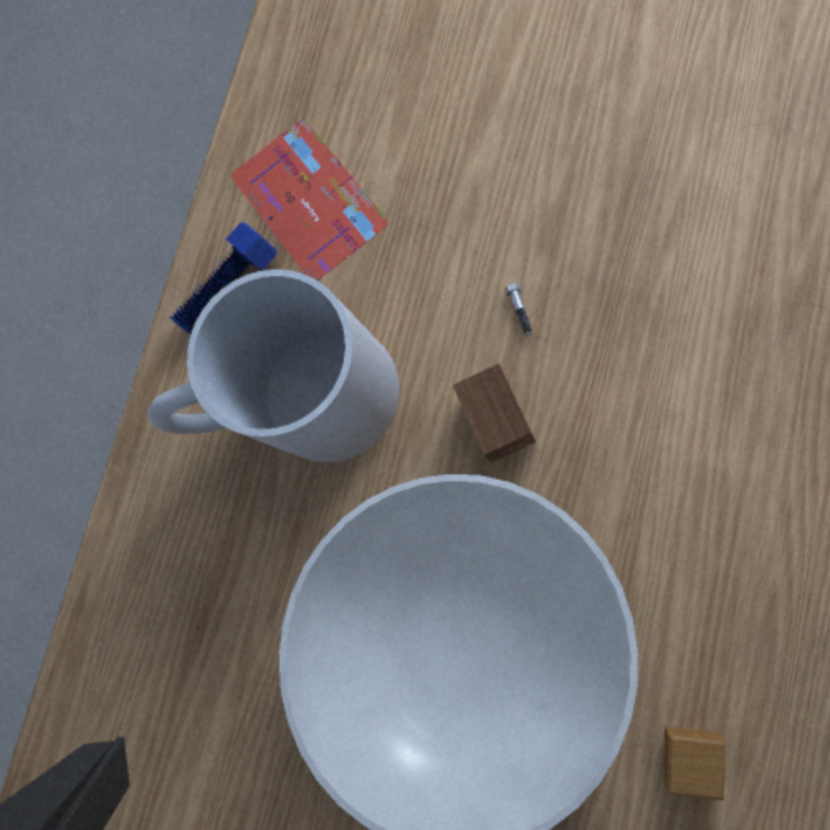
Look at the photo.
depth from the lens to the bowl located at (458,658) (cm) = 40.6
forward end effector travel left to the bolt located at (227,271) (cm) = 35.3
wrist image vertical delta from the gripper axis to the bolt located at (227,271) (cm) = up by 3.9
